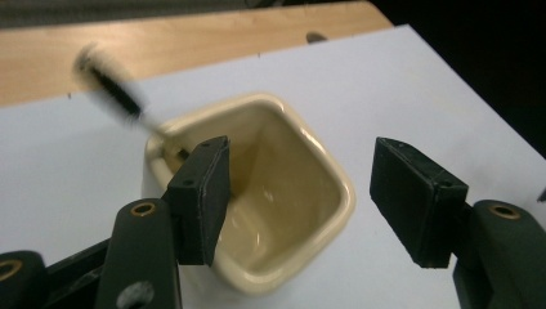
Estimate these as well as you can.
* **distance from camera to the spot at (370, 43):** 460 millimeters
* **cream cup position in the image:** (283, 213)
